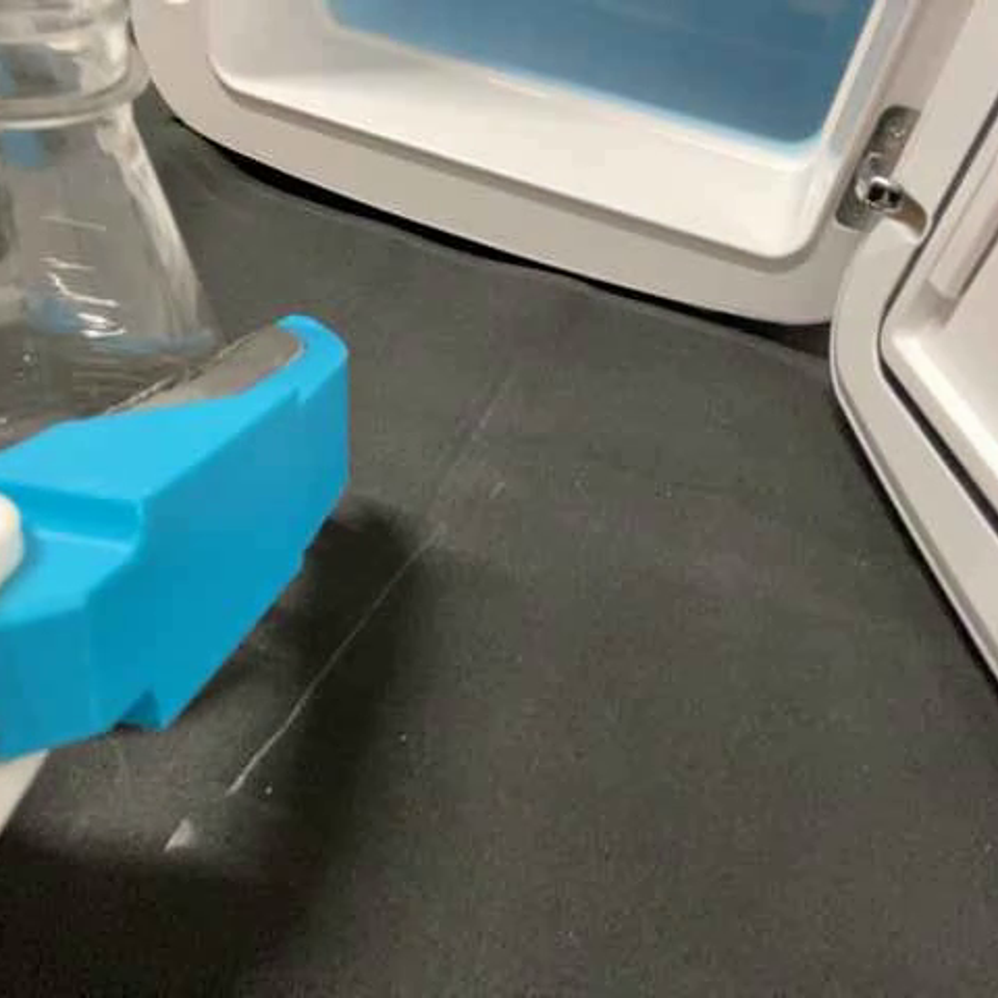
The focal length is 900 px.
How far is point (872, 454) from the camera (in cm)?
25.1
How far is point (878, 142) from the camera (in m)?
0.257
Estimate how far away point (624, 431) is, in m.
0.259
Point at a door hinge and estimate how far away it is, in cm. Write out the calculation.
Position in the image: (874, 196)
Opposite edges: (881, 218), (885, 112)
Size in pixels = √((885 − 881)² + (218 − 112)²) = 106 px
Physical size ≈ 3.0 cm
Distance from the camera = focal length × physical size ÷ size in pixels = 900 × 3.0 ÷ 106 = 25.5 cm
